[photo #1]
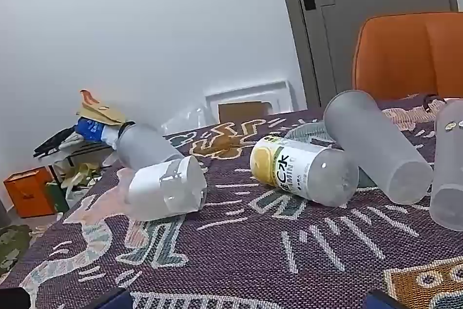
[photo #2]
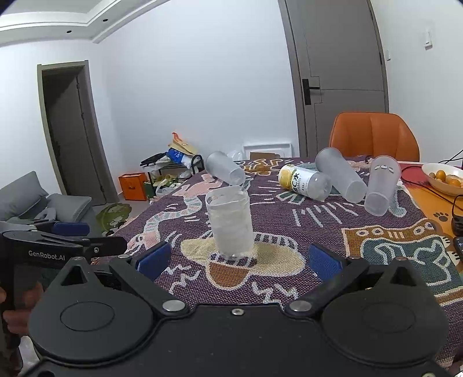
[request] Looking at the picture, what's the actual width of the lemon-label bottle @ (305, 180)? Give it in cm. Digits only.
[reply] 5.9
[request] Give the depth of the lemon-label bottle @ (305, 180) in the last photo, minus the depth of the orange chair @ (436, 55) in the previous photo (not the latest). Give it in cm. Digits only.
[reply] -34.1
